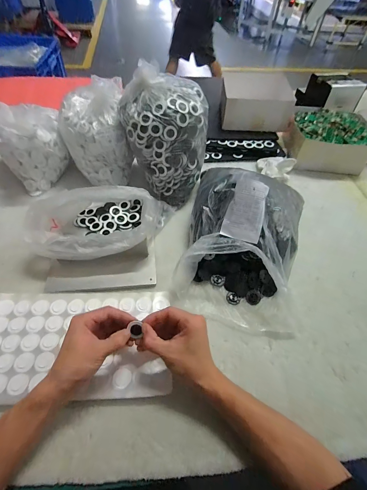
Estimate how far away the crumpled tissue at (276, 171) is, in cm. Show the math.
Edges: (257, 160), (290, 170)
Actual size ~ 9.7 cm
Size in pixels = sqrt((290 - 257)**2 + (170 - 160)**2) = 34 px
Focal length ~ 260 px
Depth = focal length * actual size / size in pixels = 260 * 9.7 / 34 = 74.2 cm
